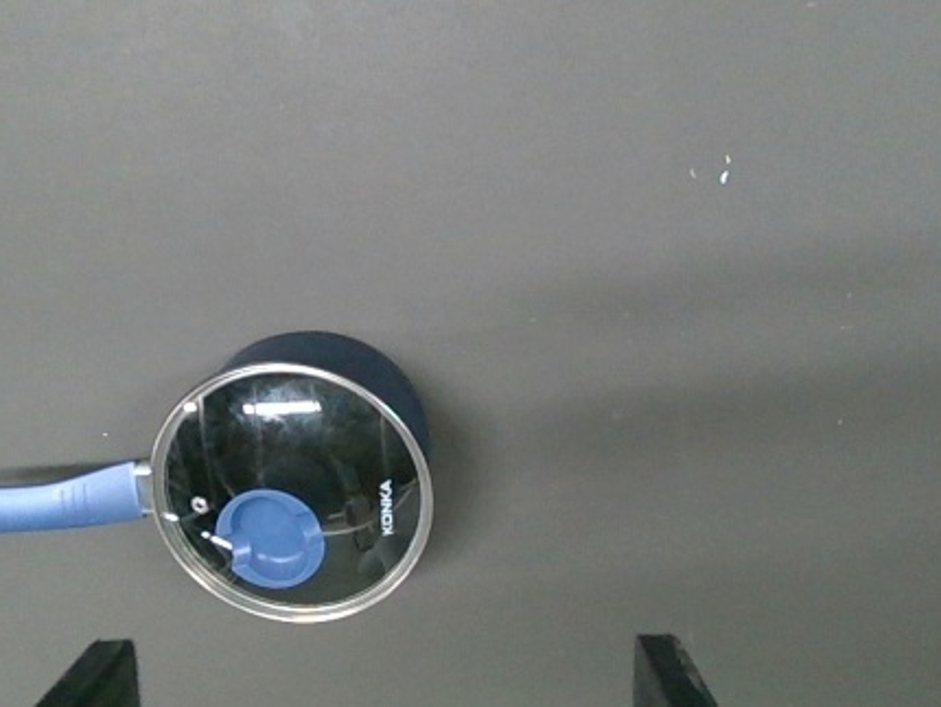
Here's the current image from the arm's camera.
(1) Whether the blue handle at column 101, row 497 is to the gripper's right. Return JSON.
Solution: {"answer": false}
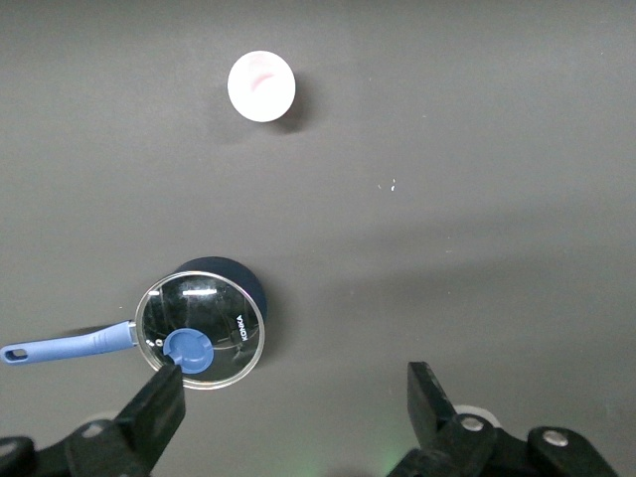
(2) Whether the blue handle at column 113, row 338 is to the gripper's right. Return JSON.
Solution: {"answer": false}
